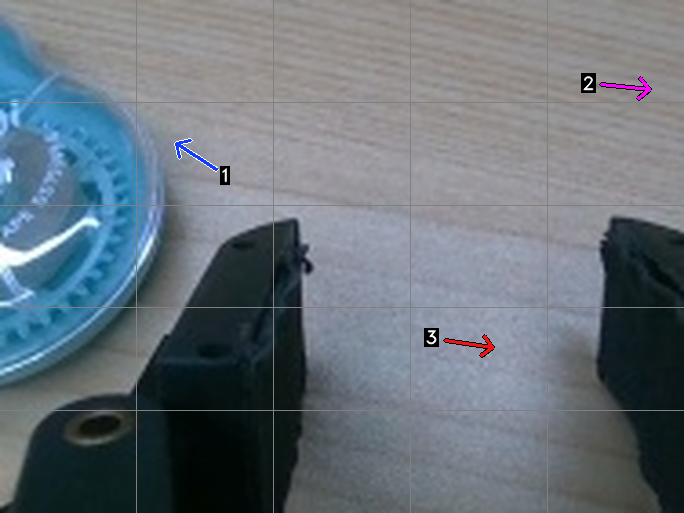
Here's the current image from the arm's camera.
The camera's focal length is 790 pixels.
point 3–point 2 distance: 0.058 metres.
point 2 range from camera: 0.137 metres.
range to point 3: 0.114 metres.
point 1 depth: 0.135 metres.
